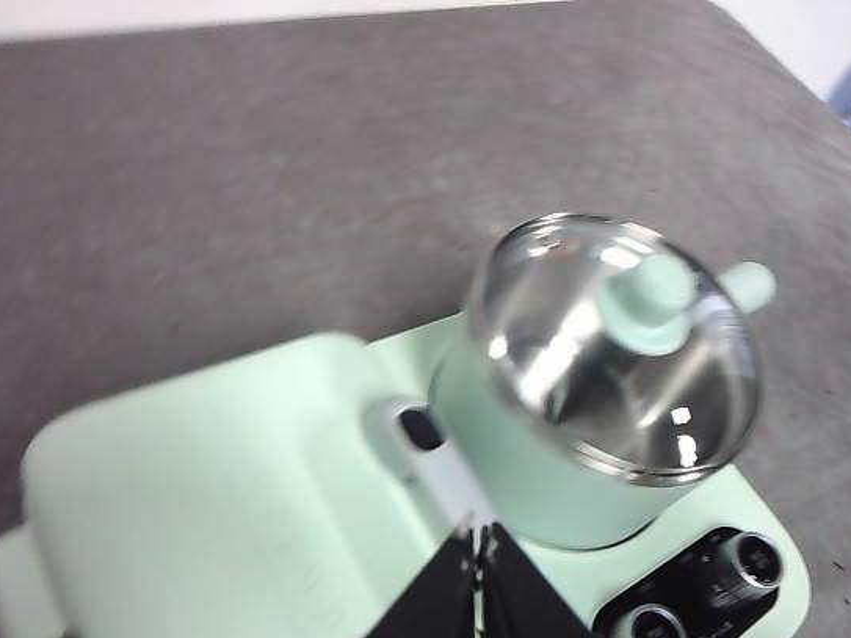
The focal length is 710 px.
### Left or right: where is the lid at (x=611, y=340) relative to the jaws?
Right.

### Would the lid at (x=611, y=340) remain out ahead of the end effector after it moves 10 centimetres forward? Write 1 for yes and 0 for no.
1

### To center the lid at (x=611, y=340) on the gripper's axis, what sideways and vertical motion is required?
6.0 centimetres right, then 2.8 centimetres down.

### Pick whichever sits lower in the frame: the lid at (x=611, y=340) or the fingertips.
The fingertips.

